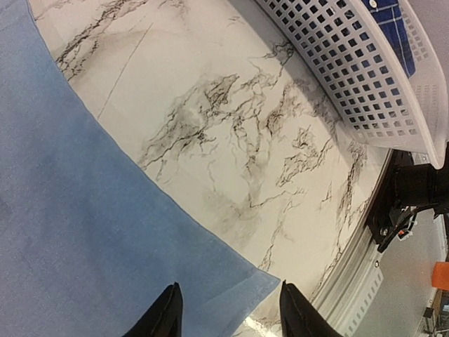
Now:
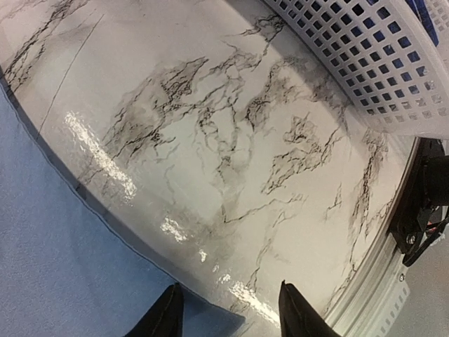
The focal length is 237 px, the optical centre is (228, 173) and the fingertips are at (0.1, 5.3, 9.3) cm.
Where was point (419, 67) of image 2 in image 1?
[398, 99]
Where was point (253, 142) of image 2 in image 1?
[271, 145]
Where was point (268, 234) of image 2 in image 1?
[280, 218]
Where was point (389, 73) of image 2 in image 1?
[375, 100]
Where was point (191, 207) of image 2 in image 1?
[226, 194]
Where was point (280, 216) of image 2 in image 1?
[289, 204]
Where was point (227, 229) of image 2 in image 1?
[252, 212]
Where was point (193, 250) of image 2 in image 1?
[227, 229]
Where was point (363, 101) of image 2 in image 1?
[351, 119]
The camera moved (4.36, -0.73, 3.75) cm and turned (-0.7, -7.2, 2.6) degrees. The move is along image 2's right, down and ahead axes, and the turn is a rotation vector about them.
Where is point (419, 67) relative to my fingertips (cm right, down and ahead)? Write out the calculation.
In image 1: (398, 99)
Lens distortion: too large to triangulate
Depth: about 10.0 cm
Right of the camera: about 11.4 cm
Down from the camera: about -6.3 cm
From the fingertips = (right, down, depth) - fingertips = (11.4, -6.3, 10.0) - (0.1, 5.3, 9.3) = (11.3, -11.6, 0.7) cm
Between the fingers? no
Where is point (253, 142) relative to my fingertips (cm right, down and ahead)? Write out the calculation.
In image 1: (271, 145)
Lens distortion: small
With the camera's turn undone = (271, 145) rotated by (0.7, 7.2, -2.6) degrees = (301, 138)
Disparity in x = 301 - 253 = 48 px
Pixels from centre = 301 - 228 = 73 px
Depth = (focal length * move right - pixels from centre * move ahead) / disparity = (237 * 4.36 - 73 * 3.75) / 48 = (1033.32 - 273.75) / 48 = 759.57 / 48 = 15.8 cm
Right of the camera = (x - centre x) * depth / focal length = (253 - 228) * 15.8 / 237 = 1.7 cm
Down from the camera = (y - centre y) * depth / focal length = (142 - 173) * 15.8 / 237 = -2.1 cm
From the fingertips = (right, down, depth) - fingertips = (1.7, -2.1, 15.8) - (0.1, 5.3, 9.3) = (1.6, -7.4, 6.5) cm
Between the fingers? no
